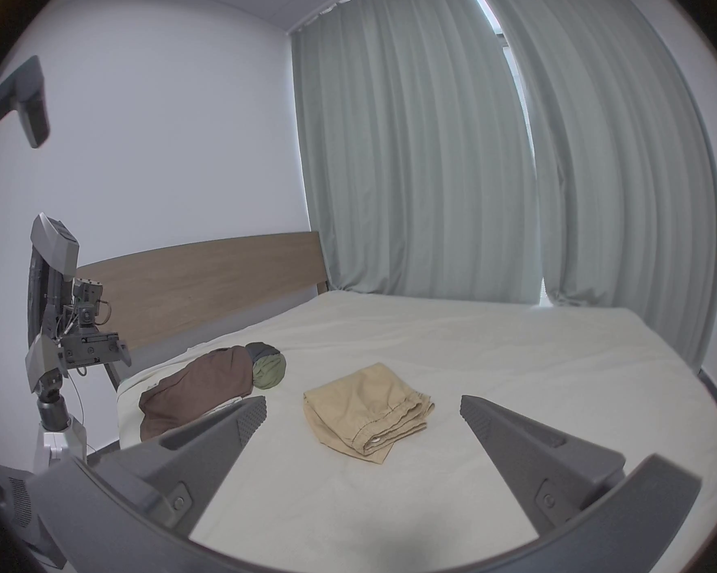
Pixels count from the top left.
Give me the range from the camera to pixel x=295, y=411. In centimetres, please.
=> 46.3
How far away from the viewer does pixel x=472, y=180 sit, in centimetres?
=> 96.1
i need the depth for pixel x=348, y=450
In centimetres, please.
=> 33.5
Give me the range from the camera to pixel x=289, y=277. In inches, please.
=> 54.2
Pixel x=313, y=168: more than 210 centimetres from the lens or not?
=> No.
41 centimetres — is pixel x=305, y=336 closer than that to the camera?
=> No.
